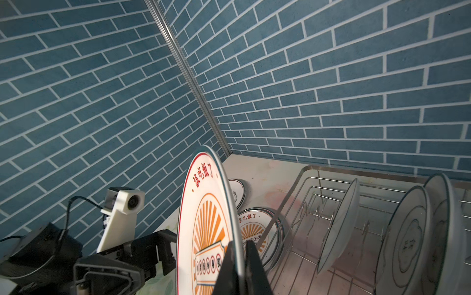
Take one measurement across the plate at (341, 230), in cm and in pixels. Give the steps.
True size ≈ 14.6 cm
Edges: (325, 270), (359, 182)
Size in the image = √((359 - 325)² + (270 - 182)²) = 94 px
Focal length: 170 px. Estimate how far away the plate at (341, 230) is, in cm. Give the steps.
Depth = focal length · true size / size in the image = 170 · 14.6 / 94 = 26.4 cm
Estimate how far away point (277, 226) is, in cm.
45.9
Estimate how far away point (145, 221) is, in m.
0.734
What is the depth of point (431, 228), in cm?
21.6
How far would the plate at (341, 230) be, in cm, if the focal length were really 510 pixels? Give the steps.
Depth = focal length · true size / size in the image = 510 · 14.6 / 94 = 79.2 cm
